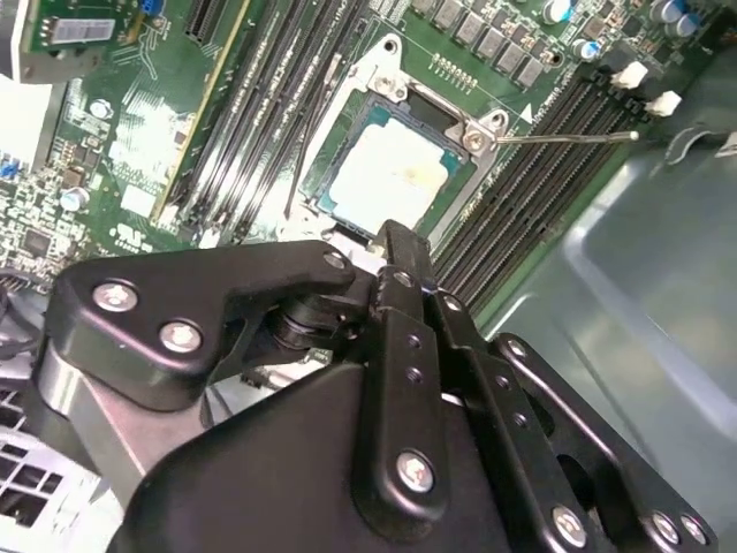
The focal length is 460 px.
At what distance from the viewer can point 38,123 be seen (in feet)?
0.622

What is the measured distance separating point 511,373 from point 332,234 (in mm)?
137

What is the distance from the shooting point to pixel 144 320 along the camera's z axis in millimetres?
67

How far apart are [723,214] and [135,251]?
25.5 centimetres

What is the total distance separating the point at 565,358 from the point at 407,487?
0.158m

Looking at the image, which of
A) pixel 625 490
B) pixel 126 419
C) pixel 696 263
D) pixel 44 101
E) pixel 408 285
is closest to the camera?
pixel 126 419

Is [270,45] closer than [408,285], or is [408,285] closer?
[408,285]

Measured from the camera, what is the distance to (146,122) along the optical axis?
0.199m

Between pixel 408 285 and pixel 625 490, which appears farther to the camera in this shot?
pixel 408 285

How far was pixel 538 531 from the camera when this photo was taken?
6.4cm

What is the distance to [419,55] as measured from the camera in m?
0.189

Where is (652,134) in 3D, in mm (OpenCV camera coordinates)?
(130, -64, 206)

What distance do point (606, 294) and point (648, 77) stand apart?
0.293 ft

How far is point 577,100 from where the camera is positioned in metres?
0.198

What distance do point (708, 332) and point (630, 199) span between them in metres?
0.081

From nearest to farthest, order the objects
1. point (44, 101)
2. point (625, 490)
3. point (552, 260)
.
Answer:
point (625, 490) → point (44, 101) → point (552, 260)

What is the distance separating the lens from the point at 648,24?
0.613 ft

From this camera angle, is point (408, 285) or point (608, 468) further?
point (408, 285)

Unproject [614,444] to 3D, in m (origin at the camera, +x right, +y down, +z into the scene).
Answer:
(0.054, 0.037, 0.098)

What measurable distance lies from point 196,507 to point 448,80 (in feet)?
0.617

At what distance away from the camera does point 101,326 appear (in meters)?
0.063

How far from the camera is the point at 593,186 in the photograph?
0.219 meters

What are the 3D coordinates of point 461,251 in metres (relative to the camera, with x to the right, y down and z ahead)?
(0.048, -0.011, 0.233)
